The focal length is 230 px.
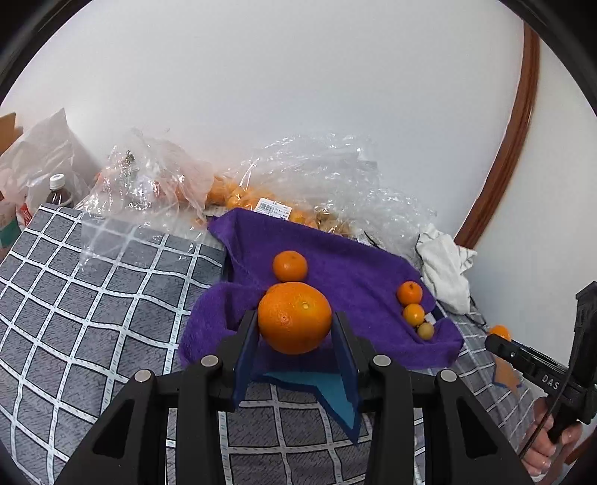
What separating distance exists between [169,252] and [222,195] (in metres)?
0.179

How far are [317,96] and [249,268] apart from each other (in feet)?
1.183

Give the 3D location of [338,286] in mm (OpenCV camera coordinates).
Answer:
(61, 38, 312)

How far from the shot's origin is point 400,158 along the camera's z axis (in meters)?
0.474

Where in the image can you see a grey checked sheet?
(93, 317)

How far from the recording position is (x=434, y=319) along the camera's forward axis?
316 millimetres

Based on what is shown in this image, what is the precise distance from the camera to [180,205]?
0.273 metres

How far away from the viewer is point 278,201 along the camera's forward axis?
0.393 metres

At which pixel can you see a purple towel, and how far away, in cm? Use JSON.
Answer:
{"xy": [355, 276], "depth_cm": 34.4}

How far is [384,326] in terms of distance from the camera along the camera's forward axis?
278 millimetres

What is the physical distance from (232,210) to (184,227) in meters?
0.069

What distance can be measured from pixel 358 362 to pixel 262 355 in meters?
0.103

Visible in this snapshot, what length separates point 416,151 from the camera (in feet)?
1.532

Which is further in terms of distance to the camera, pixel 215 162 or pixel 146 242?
pixel 215 162

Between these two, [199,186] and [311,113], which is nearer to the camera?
[199,186]

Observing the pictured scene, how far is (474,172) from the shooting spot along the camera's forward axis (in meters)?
0.518

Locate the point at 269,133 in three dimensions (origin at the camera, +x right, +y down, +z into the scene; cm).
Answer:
(-4.9, -24.5, 39.8)

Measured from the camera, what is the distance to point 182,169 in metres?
0.285

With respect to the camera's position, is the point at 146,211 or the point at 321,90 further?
the point at 321,90
